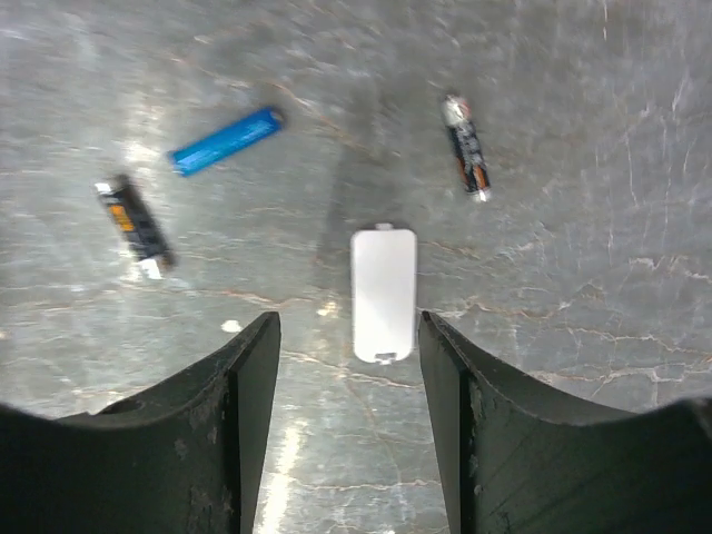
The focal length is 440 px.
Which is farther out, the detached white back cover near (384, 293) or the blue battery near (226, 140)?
The detached white back cover is deeper.
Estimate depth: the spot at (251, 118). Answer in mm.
Looks like 159 mm.
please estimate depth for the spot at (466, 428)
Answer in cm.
I'd estimate 8.9 cm.
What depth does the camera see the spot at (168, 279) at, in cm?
About 18.5 cm.
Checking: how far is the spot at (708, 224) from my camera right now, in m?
Roughly 0.202 m from the viewpoint.
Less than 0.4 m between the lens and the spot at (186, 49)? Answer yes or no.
yes
